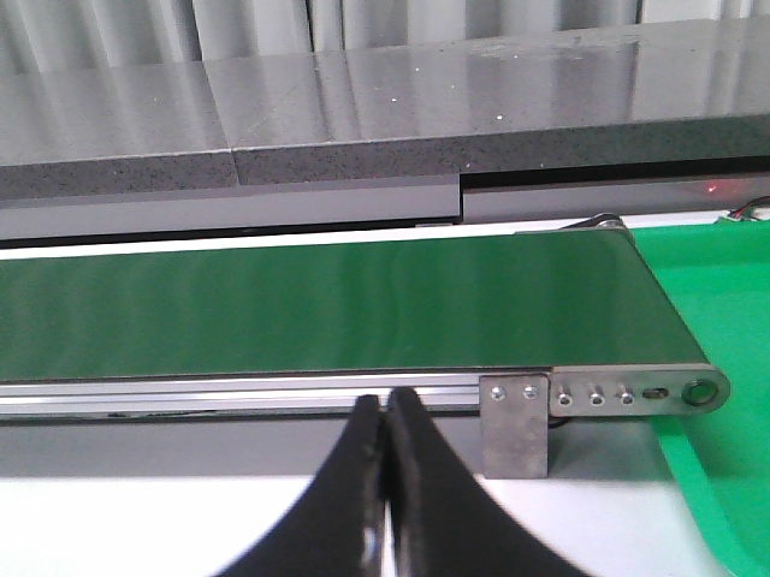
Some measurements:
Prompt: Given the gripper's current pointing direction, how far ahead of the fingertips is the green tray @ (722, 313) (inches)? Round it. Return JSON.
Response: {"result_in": 11}

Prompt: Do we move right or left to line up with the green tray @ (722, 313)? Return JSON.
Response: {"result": "right"}

